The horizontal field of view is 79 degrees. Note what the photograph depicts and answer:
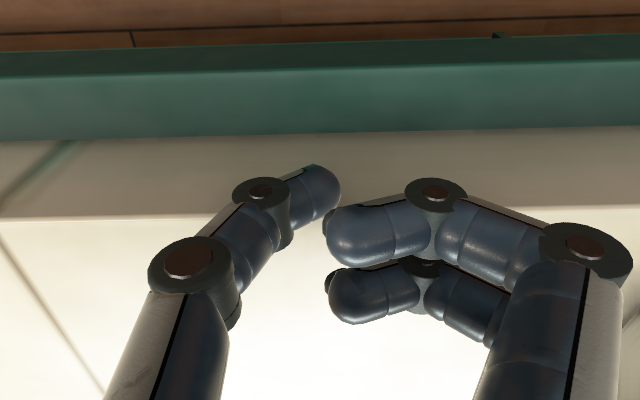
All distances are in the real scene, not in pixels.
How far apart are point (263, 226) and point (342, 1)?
938 millimetres

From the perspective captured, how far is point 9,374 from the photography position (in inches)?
7.52

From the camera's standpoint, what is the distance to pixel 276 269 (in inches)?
5.80

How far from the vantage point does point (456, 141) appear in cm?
17.0

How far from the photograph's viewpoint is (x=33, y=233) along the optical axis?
0.449 ft

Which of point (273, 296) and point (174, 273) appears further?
point (273, 296)

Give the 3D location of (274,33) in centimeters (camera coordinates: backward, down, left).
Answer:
(-94.7, -40.5, 11.1)

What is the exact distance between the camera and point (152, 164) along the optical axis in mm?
161

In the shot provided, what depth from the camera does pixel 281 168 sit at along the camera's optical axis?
15.6cm

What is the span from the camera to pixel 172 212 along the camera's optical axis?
0.134 m

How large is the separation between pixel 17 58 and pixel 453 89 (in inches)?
8.06

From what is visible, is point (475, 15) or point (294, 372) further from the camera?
point (475, 15)

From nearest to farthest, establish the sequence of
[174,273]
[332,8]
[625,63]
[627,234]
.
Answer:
[174,273] < [627,234] < [625,63] < [332,8]

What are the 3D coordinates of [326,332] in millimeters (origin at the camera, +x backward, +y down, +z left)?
(-170, 58, -3)

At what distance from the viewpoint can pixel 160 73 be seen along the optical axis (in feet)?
0.539

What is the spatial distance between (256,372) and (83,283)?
8.8 centimetres

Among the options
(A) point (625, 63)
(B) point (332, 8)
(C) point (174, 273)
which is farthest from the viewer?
(B) point (332, 8)

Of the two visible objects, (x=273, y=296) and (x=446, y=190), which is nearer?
(x=446, y=190)

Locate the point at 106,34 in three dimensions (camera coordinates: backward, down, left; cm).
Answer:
(-94.9, -40.3, 52.0)

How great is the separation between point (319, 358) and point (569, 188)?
126 millimetres

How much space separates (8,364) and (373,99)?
8.33 inches

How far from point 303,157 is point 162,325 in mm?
105

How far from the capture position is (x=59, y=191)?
0.482 feet
